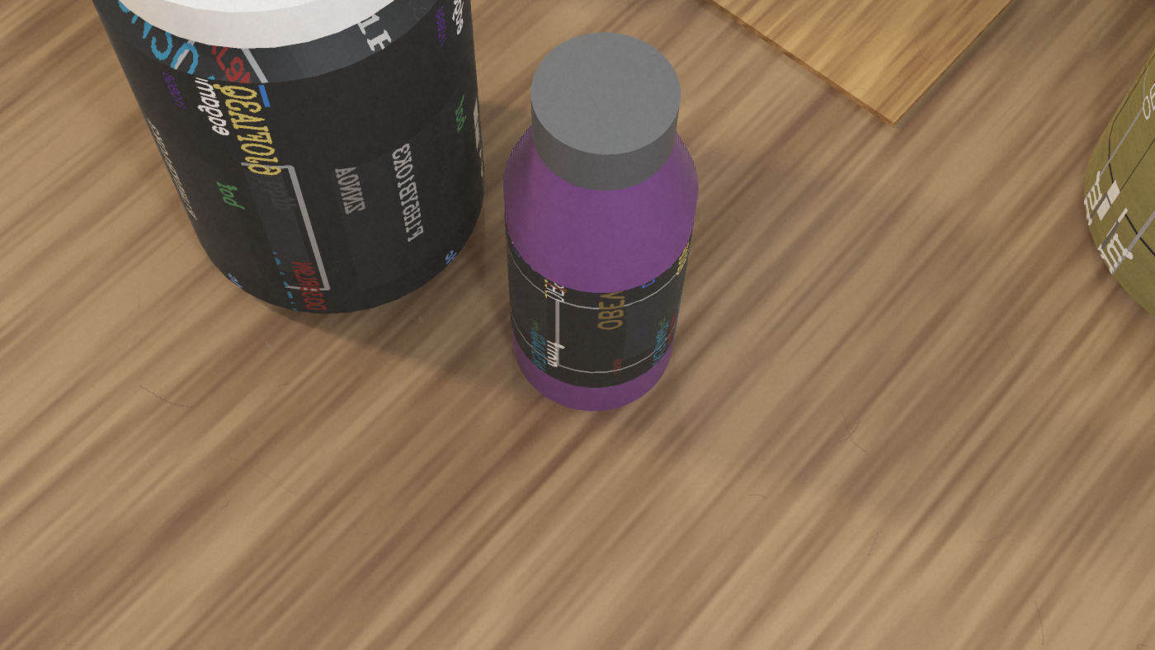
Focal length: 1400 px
The span of the bottle from edge to edge is four centimetres.
